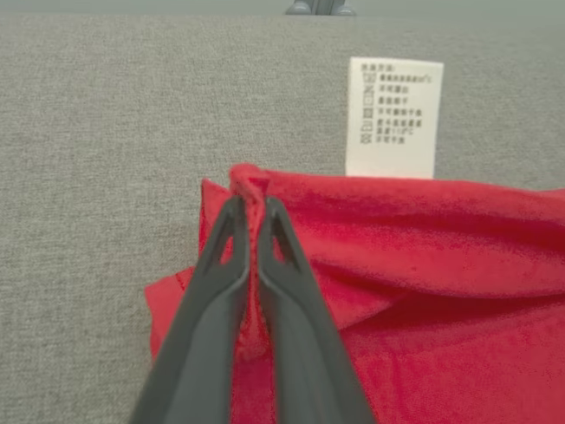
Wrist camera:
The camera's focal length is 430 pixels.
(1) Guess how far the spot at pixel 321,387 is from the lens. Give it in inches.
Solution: Approx. 2.5 inches.
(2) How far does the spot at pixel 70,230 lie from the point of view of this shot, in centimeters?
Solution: Approx. 16.5 centimeters.
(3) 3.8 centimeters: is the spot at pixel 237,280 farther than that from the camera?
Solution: Yes.
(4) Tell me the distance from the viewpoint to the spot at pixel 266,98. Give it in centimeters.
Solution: Approx. 23.7 centimeters.
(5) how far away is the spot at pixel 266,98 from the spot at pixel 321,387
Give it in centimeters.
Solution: Approx. 19.6 centimeters.
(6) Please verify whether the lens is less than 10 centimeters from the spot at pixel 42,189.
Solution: No.
